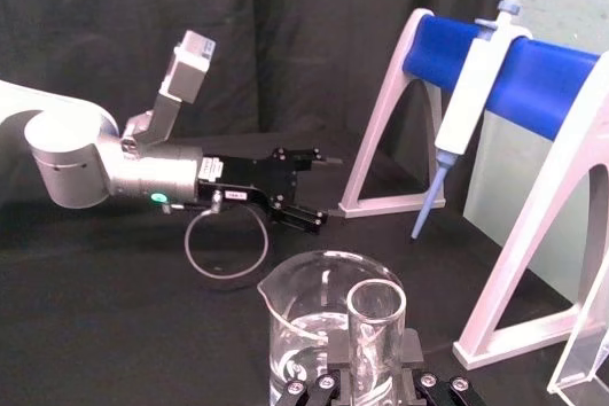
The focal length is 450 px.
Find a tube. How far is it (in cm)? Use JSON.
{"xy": [376, 301], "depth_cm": 14.6}
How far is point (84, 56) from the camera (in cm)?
73.4
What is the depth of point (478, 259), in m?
0.570
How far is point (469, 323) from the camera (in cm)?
40.7
